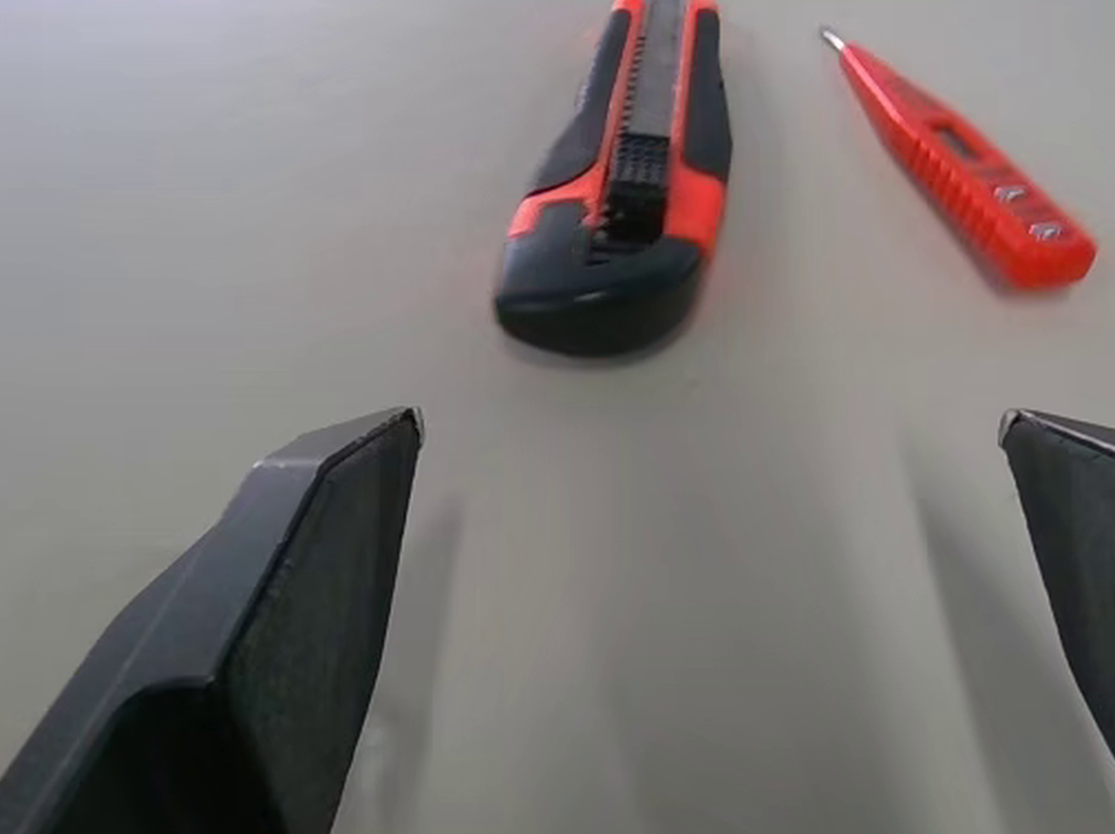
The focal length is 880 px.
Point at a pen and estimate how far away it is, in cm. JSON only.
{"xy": [959, 173], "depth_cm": 18.0}
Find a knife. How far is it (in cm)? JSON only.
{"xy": [625, 162], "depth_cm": 16.7}
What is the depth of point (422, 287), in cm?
16.1
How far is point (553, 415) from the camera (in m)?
0.144
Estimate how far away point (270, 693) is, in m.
0.063
